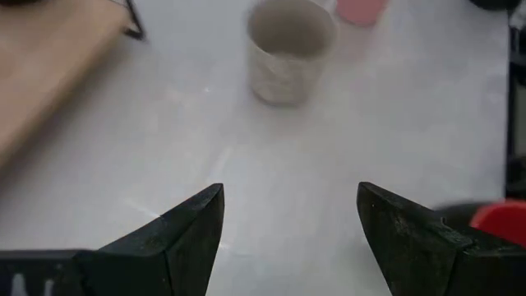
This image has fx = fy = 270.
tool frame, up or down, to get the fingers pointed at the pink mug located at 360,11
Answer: Up
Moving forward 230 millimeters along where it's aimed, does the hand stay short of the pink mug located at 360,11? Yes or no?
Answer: Yes
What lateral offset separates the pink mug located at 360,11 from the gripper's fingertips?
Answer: Right 13 centimeters
